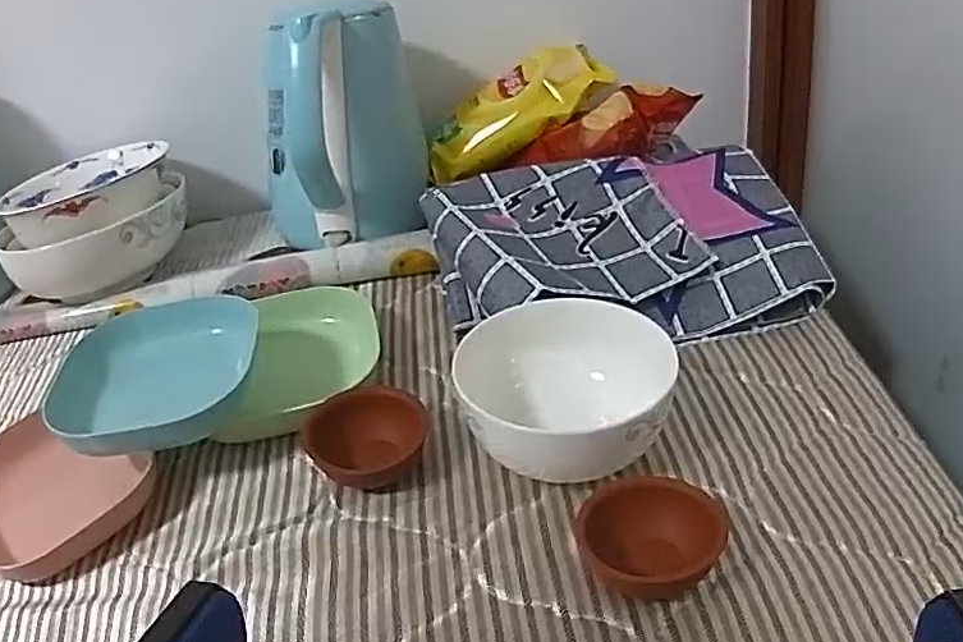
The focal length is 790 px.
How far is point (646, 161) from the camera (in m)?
0.605
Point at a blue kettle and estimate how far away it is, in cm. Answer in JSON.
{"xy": [348, 165], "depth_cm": 59.4}
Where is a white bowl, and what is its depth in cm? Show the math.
Pixel: (562, 385)
Edge pixels: (455, 390), (672, 390)
Apparent size = 672 − 455 = 217 px
Actual size ≈ 11.7 cm
Distance from the camera = focal length × actual size / apparent size = 790 × 11.7 / 217 = 42.6 cm
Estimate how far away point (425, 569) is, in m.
0.382
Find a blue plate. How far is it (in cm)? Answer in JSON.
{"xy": [150, 379], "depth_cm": 45.8}
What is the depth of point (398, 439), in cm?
44.7
